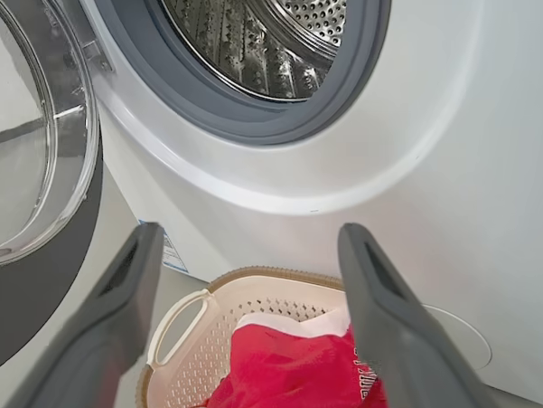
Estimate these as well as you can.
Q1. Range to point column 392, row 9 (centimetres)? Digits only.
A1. 30.8

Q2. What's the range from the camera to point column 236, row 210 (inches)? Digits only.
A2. 21.3

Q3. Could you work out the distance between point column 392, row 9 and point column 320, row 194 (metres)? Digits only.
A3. 0.203

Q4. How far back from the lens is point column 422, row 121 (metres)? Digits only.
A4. 0.346

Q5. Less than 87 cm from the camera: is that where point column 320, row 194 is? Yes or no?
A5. yes

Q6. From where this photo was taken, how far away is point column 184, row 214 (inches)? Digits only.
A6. 24.4

